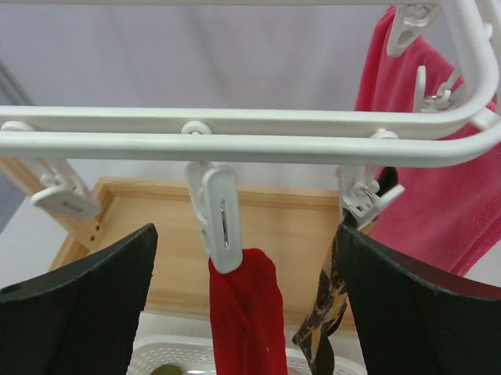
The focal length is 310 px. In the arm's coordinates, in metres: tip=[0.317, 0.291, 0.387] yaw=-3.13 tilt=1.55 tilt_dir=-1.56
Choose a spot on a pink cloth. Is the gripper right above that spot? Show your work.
Pink cloth: at (444, 223)
Going straight down, the gripper lands at: (270, 365)
Gap right in the picture ≈ 0.157 m
Gap up in the picture ≈ 0.057 m
Picture right, in the arm's axes = (cos(yaw), sin(yaw)) = (cos(-3.13), sin(-3.13)) = (-1.000, -0.012)
Picture up, in the arm's axes = (-sin(yaw), cos(yaw)) = (0.012, -1.000)
Move = gap right × picture right + gap up × picture up = 0.157 × (-1.000, -0.012) + 0.057 × (0.012, -1.000) = (-0.156, -0.059) m
New position = tip + move = (0.317, 0.291) + (-0.156, -0.059) = (0.161, 0.232) m
Distance to move = √((-0.156)² + (-0.059)²) = 0.167 m
Lined up (within 0.02 m)? 0.167 ≥ 0.02, so no
